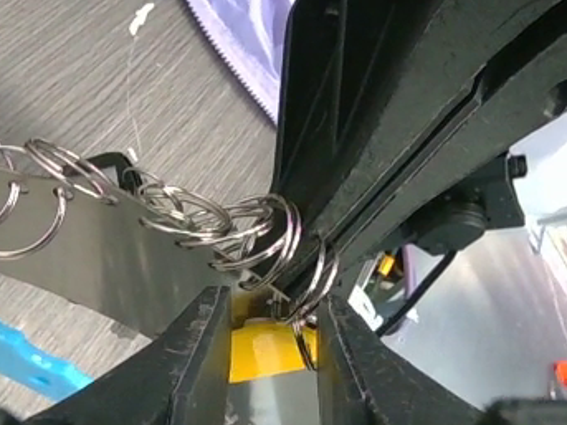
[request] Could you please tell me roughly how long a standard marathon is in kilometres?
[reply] A standard marathon is about 42.2 kilometres long.
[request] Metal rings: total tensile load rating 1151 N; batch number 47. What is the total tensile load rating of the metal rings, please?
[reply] The total tensile load rating of the metal rings is 1151 N.
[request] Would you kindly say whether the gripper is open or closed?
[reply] Partly open
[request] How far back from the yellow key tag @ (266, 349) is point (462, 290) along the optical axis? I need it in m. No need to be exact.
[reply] 0.44
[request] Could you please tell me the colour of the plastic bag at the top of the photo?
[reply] The plastic bag at the top is light purple.
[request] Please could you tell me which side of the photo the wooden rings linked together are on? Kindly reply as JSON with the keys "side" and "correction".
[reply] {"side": "left to centre", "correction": "The linked rings are metal, not wooden."}
